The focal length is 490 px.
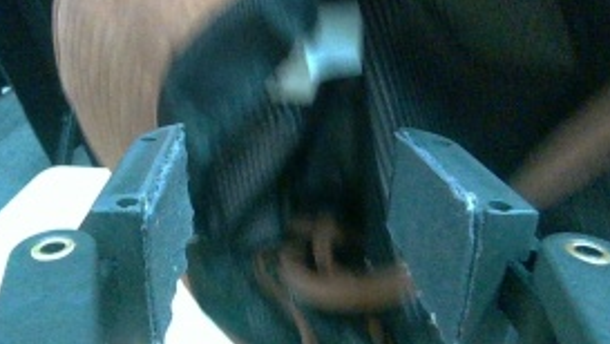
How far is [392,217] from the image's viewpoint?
0.115 meters

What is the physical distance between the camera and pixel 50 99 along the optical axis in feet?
4.581

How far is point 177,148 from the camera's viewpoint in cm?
9.6

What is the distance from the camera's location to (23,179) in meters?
1.682

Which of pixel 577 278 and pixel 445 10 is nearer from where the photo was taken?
pixel 577 278

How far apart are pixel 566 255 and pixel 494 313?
0.056 feet

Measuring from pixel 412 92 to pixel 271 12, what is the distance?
0.052 metres

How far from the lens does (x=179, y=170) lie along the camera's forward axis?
0.314 ft

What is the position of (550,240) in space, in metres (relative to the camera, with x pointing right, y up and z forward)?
(0.035, -0.010, 0.076)

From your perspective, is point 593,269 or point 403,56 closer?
point 593,269

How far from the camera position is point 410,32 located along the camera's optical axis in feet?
0.500

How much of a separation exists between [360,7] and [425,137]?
0.196 ft

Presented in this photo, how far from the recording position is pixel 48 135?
4.701 feet

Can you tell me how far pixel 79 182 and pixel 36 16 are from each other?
3.020ft

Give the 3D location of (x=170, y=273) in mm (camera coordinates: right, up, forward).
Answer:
(-25, -19, 88)

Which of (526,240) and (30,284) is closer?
(30,284)

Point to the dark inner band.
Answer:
(298, 139)

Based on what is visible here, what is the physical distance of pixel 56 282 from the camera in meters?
0.060
